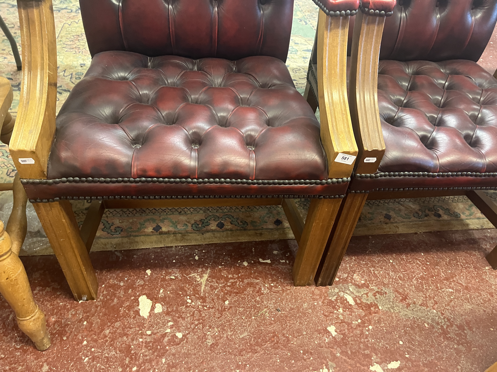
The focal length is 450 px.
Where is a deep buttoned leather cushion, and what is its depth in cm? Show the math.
Pixel: (186, 130)
Edge pixels: (56, 130), (317, 130)
Span in the image = 317 - 56 = 261 px
True span ≈ 47.8 cm
Depth = focal length × true span / span in the image = 450 × 47.8 / 261 = 82.4 cm
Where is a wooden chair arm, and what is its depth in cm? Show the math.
Pixel: (334, 93)
Edge pixels: (328, 16), (340, 176)
Span in the image = √((340 - 328)² + (176 - 16)²) = 160 px
True span ≈ 29.5 cm
Depth = focal length × true span / span in the image = 450 × 29.5 / 160 = 83.0 cm
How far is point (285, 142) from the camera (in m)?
0.81
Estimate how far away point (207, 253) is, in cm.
109.6
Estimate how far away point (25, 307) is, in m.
0.81
